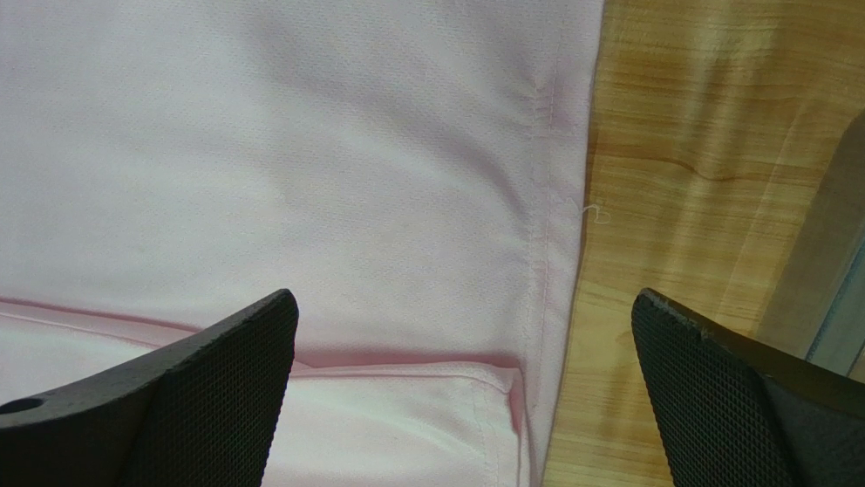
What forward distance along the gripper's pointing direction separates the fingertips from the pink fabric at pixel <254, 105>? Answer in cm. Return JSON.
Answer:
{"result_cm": 9.3}
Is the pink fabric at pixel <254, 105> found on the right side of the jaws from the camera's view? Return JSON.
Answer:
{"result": false}
